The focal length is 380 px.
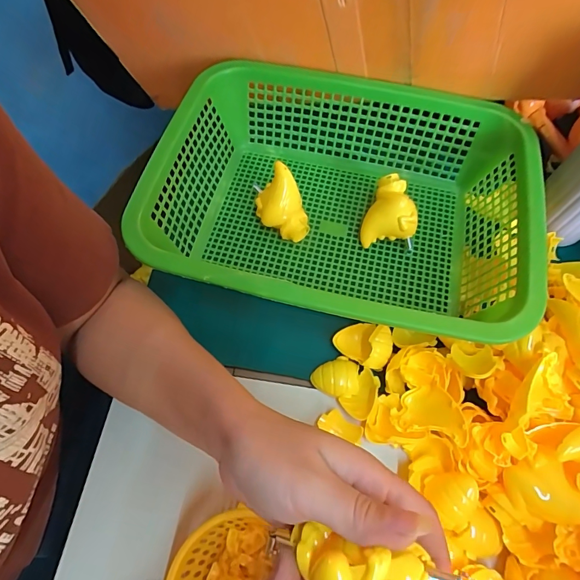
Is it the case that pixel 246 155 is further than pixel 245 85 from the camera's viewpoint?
Yes

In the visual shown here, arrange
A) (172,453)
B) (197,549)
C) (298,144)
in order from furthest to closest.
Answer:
(298,144) > (172,453) > (197,549)

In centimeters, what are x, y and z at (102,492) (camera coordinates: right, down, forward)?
(-16.6, 17.9, 33.8)

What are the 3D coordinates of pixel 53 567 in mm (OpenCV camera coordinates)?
(-195, 229, 316)

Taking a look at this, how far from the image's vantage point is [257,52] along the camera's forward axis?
1.311 feet

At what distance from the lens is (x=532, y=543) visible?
287 mm

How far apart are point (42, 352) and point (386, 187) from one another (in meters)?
0.33

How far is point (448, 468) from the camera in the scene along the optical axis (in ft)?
1.03

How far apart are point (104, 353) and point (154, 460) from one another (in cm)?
11.6

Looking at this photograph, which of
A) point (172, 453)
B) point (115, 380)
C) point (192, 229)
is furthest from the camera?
point (192, 229)

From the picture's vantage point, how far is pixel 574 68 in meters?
0.34

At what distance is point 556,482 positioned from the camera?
0.28m

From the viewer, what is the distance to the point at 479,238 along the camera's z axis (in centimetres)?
39.1

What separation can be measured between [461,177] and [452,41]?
143 millimetres

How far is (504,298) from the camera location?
1.065 feet

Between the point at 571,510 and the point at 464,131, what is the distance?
352 mm

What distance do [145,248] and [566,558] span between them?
0.38 metres

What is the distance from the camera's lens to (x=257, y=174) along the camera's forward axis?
48.8 cm

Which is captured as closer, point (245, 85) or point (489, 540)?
point (489, 540)

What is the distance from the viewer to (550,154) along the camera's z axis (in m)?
0.45

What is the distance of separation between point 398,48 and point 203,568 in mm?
540

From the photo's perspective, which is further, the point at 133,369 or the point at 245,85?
the point at 245,85

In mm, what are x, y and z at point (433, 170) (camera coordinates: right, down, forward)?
(167, -139, 446)
